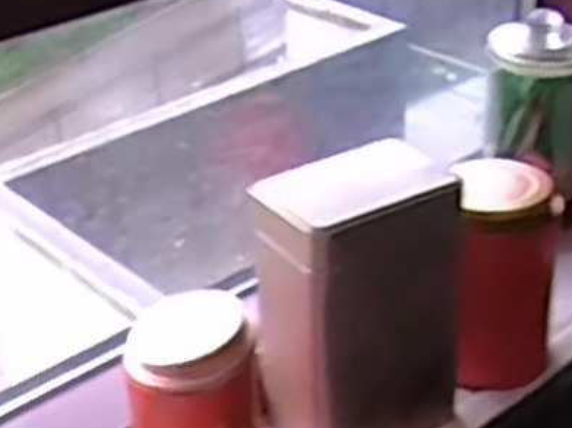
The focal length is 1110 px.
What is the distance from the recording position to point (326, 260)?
70.4 centimetres

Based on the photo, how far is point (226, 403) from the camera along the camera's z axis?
0.687 m

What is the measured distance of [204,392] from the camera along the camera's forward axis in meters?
0.677

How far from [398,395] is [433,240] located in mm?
126

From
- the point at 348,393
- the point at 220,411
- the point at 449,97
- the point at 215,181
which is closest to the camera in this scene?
the point at 220,411

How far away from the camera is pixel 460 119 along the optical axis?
105.0 cm

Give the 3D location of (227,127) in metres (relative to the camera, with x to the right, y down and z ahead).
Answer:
(-0.046, -0.068, 0.873)

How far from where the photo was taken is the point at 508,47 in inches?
38.08

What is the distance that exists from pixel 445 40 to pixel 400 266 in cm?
41.2

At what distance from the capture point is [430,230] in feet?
2.414

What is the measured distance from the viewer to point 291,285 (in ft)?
2.418

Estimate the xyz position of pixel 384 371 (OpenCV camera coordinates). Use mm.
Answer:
(68, 110, 781)

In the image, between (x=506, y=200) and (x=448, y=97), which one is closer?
(x=506, y=200)

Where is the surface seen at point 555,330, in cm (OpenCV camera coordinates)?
(21.9, 9.5, 90.9)

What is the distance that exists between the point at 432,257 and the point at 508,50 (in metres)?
0.292

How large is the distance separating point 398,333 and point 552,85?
1.067 feet

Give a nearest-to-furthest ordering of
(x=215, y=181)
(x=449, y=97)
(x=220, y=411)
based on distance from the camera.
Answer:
1. (x=220, y=411)
2. (x=215, y=181)
3. (x=449, y=97)

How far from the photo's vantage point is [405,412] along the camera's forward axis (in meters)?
0.809

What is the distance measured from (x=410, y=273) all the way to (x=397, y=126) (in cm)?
28.1

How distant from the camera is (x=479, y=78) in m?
1.008

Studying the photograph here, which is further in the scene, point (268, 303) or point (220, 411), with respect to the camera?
point (268, 303)

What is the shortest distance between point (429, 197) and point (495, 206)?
12.3 centimetres
